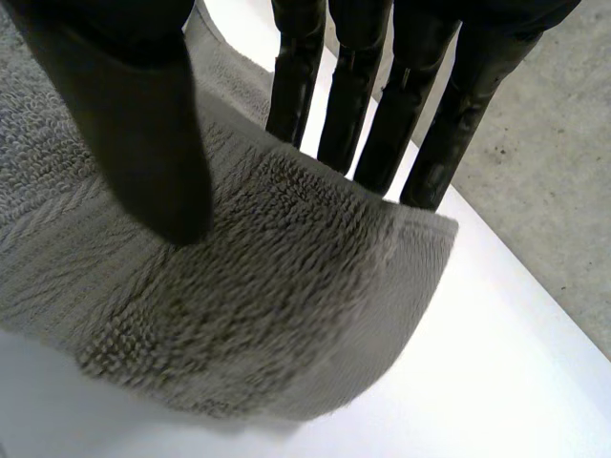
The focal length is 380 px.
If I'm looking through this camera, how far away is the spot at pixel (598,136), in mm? Roughly 439 mm from the viewpoint.
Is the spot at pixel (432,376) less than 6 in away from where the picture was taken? No.
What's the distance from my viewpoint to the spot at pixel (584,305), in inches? Estimated at 18.9 in.
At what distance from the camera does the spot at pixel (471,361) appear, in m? Approximately 0.264 m.
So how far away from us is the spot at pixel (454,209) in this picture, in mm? Roughly 474 mm.
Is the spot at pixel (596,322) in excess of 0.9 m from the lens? No.
